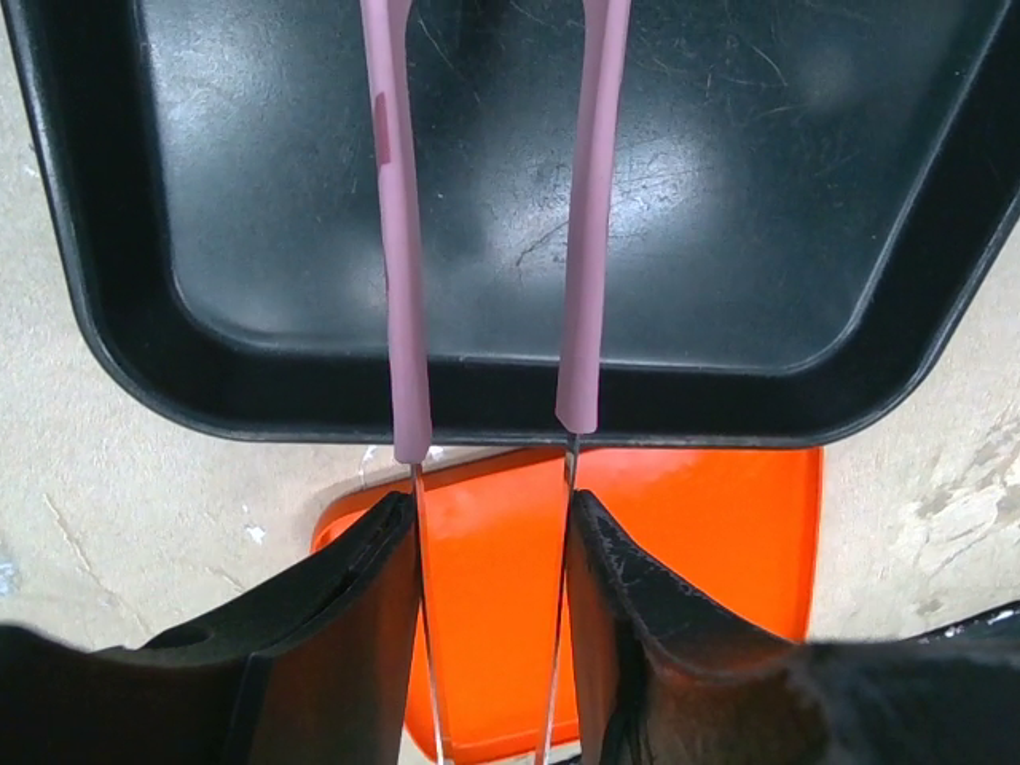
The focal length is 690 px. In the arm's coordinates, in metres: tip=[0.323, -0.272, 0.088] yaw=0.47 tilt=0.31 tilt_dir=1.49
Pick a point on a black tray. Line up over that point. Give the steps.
Black tray: pixel (840, 126)
Spot straight below the gripper: (463, 344)
Gap right in the picture ~ 0.106 m
Gap up in the picture ~ 0.061 m
Picture right, in the arm's axes = (cos(yaw), sin(yaw)) = (cos(0.47), sin(0.47)) = (0.892, 0.453)
Picture up, in the arm's axes = (-sin(yaw), cos(yaw)) = (-0.453, 0.892)
Move = gap right * picture right + gap up * picture up = 0.106 * (0.892, 0.453) + 0.061 * (-0.453, 0.892) = (0.067, 0.102) m
Goal = tip + move = (0.323, -0.272) + (0.067, 0.102) = (0.390, -0.170) m
Distance to move = sqrt(0.067**2 + 0.102**2) = 0.122 m
Lined up before moving (within 0.02 m)? 0.122 >= 0.02, so no
